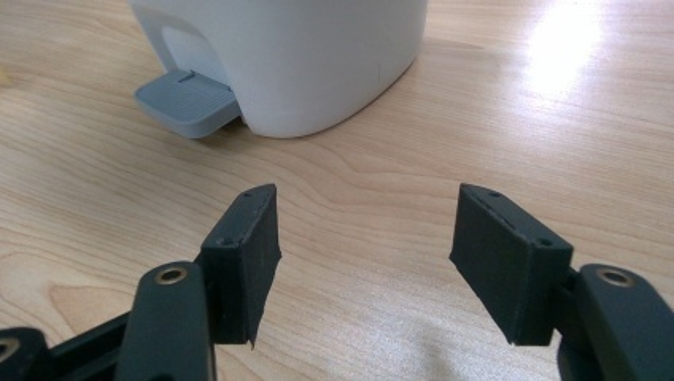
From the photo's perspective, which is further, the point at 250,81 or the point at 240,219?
the point at 250,81

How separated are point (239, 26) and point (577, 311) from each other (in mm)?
165

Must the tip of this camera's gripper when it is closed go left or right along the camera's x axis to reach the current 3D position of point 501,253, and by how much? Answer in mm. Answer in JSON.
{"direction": "right", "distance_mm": 28}

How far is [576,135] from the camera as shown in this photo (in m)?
0.195

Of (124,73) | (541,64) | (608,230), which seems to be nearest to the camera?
(608,230)

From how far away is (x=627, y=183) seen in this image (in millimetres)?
170

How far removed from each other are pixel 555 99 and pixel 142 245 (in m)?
0.256

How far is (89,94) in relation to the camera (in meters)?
0.277

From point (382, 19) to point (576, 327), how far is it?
18.3cm

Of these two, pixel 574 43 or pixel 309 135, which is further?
pixel 574 43

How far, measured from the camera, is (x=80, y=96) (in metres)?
0.277

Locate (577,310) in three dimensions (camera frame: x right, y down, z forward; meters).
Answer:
(0.044, 0.022, 0.062)

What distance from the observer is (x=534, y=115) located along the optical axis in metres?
0.210

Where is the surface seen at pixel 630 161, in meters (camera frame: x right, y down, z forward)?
(0.154, -0.015, 0.180)

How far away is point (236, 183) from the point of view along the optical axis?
0.195 meters

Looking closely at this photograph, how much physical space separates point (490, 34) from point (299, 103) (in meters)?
0.189

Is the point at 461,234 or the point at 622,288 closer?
the point at 622,288

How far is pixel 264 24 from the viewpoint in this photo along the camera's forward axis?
0.159 m

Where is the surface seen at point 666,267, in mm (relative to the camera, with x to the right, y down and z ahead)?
(136, 32, 141)

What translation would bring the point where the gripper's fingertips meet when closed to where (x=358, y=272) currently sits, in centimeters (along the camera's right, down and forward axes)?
(0.1, 3.0, 4.0)

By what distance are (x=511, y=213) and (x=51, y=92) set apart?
356 mm

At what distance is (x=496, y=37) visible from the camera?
277 millimetres

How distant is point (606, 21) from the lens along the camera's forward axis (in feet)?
0.909

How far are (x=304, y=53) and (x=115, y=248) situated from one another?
0.449 ft

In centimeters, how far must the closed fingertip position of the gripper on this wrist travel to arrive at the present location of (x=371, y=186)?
7.3

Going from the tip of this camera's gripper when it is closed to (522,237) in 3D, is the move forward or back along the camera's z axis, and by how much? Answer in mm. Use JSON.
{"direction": "back", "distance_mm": 43}

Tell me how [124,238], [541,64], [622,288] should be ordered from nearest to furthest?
[622,288]
[124,238]
[541,64]
